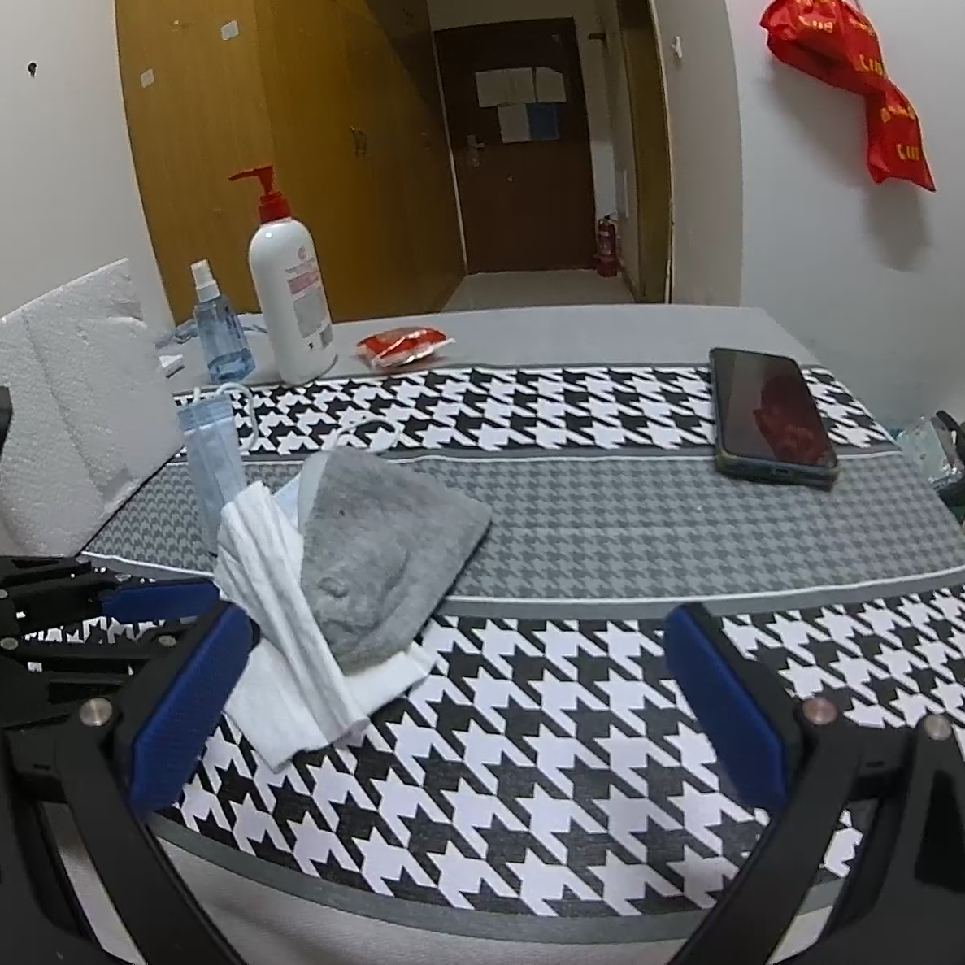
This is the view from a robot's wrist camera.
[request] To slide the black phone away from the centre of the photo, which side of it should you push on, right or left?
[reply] Left.
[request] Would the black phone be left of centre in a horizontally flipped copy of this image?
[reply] Yes.
